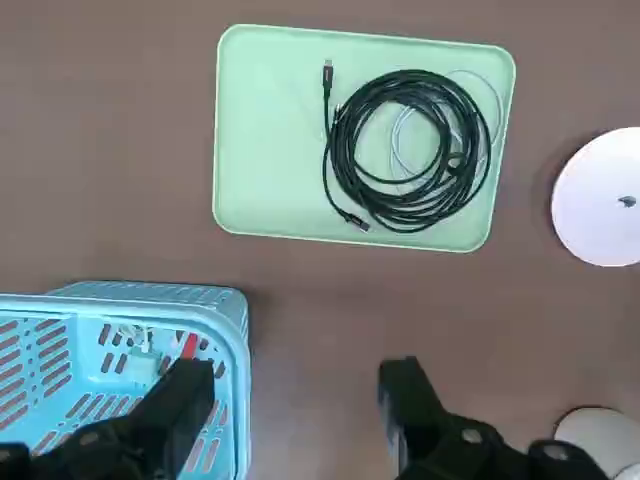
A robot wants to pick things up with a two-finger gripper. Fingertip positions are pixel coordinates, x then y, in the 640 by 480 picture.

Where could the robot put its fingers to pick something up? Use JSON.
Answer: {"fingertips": [[410, 170], [420, 235]]}

